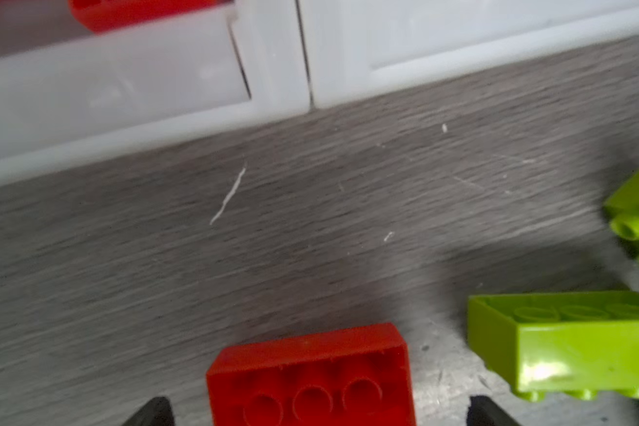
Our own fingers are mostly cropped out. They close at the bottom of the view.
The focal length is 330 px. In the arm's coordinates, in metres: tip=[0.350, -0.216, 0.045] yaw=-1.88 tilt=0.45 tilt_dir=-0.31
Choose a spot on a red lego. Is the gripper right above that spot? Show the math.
Red lego: at (312, 397)
Where the gripper would land: (313, 398)
Error right in the image ≈ -0.001 m
Error up in the image ≈ 0.000 m
Image right, in the arm's axes = (cos(yaw), sin(yaw)) = (cos(-1.88), sin(-1.88)) = (-0.304, -0.953)
Image up, in the arm's axes = (-sin(yaw), cos(yaw)) = (0.953, -0.304)
Move = error right × image right + error up × image up = -0.001 × (-0.304, -0.953) + 0.000 × (0.953, -0.304) = (0.000, 0.001) m
Target = tip + move = (0.350, -0.216) + (0.000, 0.001) = (0.350, -0.215) m
Length of the move = √(0.000² + 0.001²) = 0.001 m
Lined up (within 0.02 m)? 0.001 < 0.02, so yes
